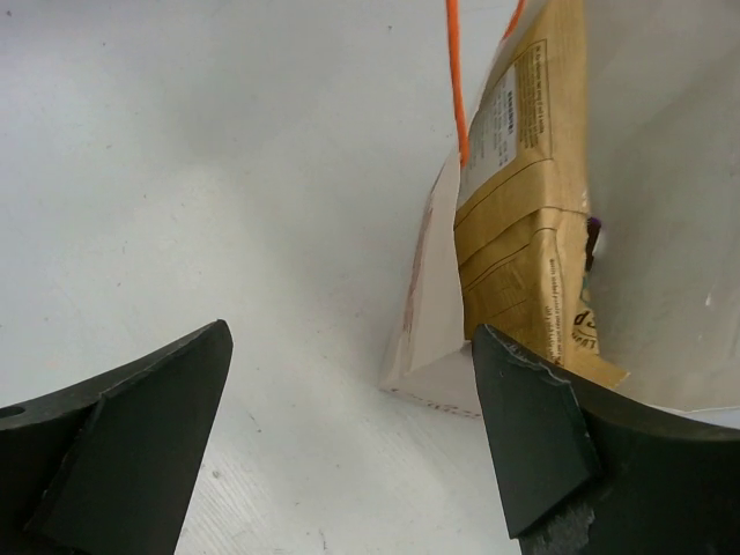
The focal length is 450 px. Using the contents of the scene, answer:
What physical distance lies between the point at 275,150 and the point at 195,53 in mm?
147

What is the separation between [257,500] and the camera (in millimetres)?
370

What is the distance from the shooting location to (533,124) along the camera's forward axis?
22.0cm

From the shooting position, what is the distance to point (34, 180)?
16.87 inches

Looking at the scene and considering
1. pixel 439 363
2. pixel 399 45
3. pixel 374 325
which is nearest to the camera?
pixel 439 363

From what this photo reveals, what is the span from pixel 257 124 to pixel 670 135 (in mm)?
364

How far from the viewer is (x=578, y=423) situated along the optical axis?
77 mm

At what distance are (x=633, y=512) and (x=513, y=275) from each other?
16.5 centimetres

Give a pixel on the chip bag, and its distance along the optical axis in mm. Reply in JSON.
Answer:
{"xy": [522, 231], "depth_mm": 217}

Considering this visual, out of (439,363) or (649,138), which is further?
(649,138)

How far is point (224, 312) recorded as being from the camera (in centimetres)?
41.0

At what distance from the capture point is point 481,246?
251mm

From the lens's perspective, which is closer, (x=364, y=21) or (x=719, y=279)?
(x=719, y=279)

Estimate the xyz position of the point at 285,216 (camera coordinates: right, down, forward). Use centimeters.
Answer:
(-8.3, -6.6, 44.1)

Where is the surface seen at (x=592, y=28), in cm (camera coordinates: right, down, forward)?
(11.9, -13.8, 24.0)

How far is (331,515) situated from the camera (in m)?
0.372

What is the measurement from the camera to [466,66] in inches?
20.07

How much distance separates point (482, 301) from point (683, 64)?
6.85 inches
